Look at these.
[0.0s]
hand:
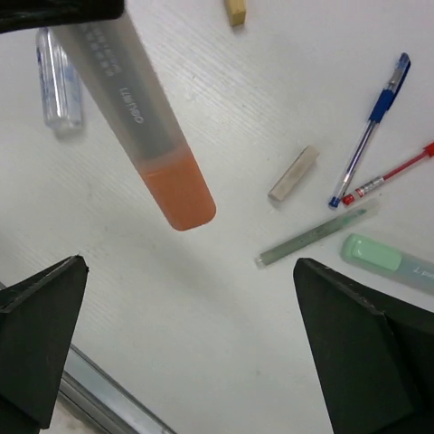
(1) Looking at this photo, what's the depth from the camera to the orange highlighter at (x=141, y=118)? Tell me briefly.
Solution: The camera is 12 centimetres from the orange highlighter at (x=141, y=118).
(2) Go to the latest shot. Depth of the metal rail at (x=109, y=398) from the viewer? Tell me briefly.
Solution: 33 centimetres or so.
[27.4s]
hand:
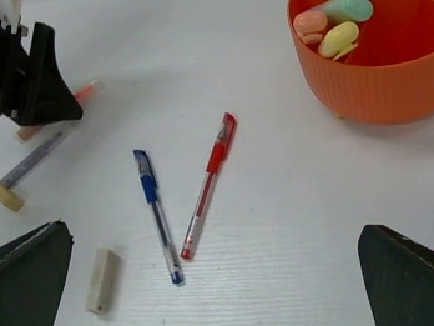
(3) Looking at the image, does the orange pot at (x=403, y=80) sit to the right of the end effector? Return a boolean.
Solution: true
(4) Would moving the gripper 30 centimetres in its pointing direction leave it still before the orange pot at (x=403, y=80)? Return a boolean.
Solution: false
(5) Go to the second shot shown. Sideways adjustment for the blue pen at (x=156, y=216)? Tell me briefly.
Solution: 5 centimetres left, more or less.
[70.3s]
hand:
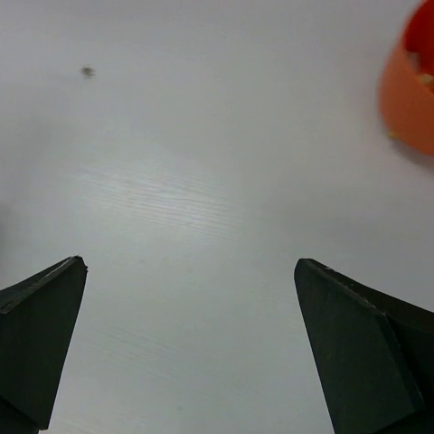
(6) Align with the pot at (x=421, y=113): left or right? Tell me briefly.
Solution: Right, no doubt.
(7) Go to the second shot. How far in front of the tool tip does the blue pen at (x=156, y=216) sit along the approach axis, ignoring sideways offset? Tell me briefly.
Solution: The blue pen at (x=156, y=216) is 18 centimetres ahead.
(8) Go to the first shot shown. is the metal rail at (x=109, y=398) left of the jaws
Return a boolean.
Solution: true
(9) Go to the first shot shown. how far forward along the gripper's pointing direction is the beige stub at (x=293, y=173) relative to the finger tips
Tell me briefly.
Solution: About 15 centimetres, forward only.
